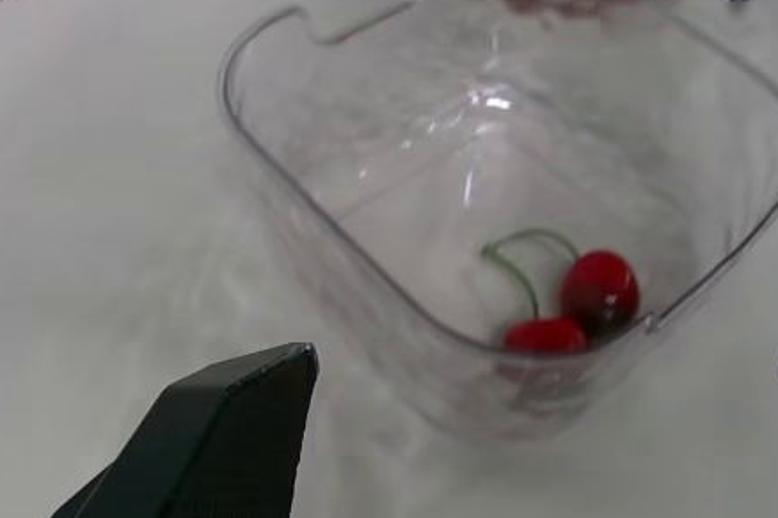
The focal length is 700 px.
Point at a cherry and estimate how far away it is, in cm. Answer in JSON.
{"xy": [599, 295], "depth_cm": 23.4}
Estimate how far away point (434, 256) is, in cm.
26.7
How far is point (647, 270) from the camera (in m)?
0.274
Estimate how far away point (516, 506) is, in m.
0.219
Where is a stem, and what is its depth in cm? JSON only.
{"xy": [489, 251], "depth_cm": 27.1}
